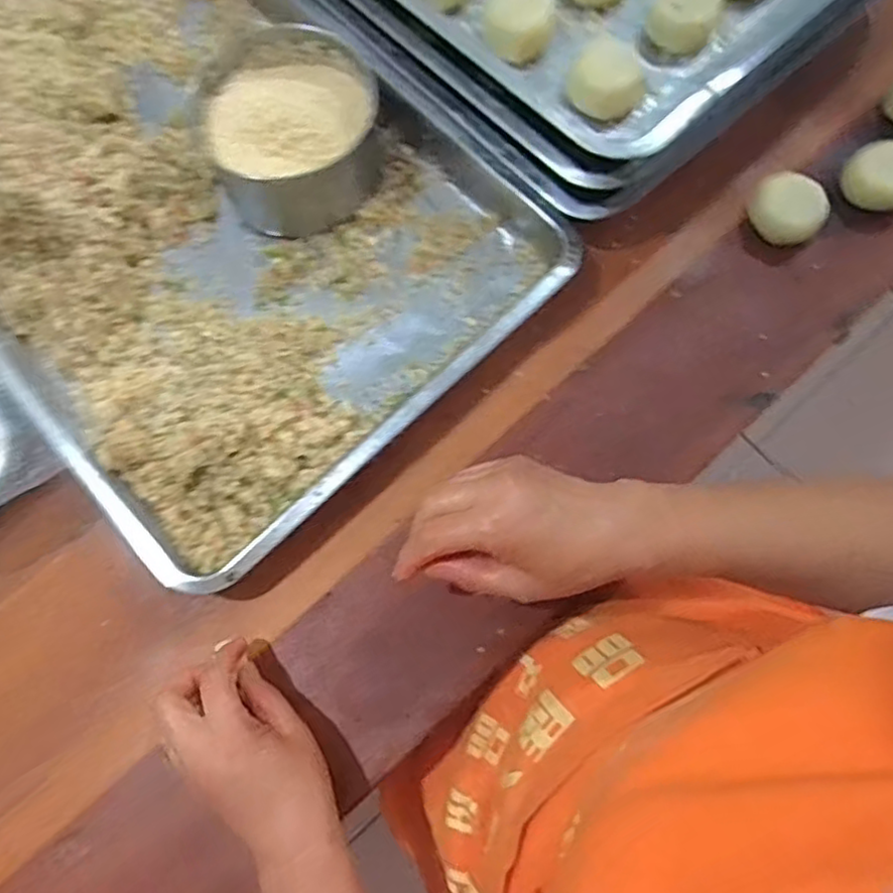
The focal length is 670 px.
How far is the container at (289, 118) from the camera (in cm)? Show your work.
Edges: (290, 23), (290, 239)
Actual span ≈ 17.6 cm
Span in pixels = 239 - 23 = 216 px
Depth = focal length * actual span / span in pixels = 670 * 17.6 / 216 = 54.6 cm
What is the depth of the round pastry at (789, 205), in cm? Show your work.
Edges: (746, 209), (831, 209)
Actual span ≈ 6.8 cm
Span in pixels = 831 - 746 = 85 px
Depth = focal length * actual span / span in pixels = 670 * 6.8 / 85 = 53.6 cm
